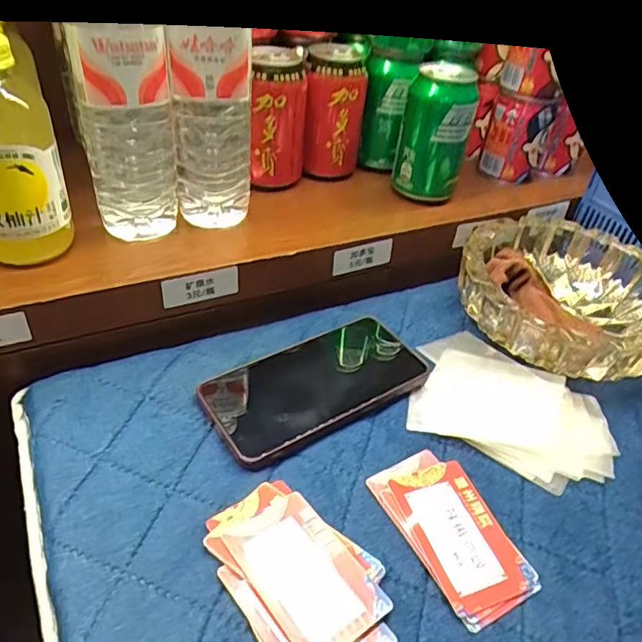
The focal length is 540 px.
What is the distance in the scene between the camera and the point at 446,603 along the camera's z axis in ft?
0.952

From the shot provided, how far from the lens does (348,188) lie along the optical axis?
0.543 metres

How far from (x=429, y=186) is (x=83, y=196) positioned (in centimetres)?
31.9

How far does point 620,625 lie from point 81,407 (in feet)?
1.147

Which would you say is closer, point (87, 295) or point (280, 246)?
point (87, 295)

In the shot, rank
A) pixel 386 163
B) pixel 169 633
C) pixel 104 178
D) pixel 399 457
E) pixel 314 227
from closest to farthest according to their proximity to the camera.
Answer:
pixel 169 633
pixel 399 457
pixel 104 178
pixel 314 227
pixel 386 163

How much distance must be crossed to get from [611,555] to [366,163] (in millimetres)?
412

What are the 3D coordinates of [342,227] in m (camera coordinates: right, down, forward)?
(0.020, -0.085, 0.489)

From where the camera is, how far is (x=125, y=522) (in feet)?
1.012

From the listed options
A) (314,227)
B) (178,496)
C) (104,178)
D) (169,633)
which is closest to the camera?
(169,633)

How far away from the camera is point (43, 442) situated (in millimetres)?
347

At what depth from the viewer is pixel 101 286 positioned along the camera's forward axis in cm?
39.1

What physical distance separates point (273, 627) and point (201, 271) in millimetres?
247

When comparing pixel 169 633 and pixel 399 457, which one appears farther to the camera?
pixel 399 457

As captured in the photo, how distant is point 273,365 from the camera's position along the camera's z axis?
0.717 metres

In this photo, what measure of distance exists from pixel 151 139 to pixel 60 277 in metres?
0.122

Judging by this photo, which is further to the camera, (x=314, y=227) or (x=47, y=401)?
(x=314, y=227)

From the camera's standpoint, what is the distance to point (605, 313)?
0.505 m

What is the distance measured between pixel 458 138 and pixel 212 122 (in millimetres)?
220

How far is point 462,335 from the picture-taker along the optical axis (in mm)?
466

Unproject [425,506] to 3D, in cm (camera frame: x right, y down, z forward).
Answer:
(6.3, 11.3, 32.9)

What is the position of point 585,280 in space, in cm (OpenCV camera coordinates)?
(25.9, -4.0, 53.0)

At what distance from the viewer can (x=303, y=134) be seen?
0.513 m
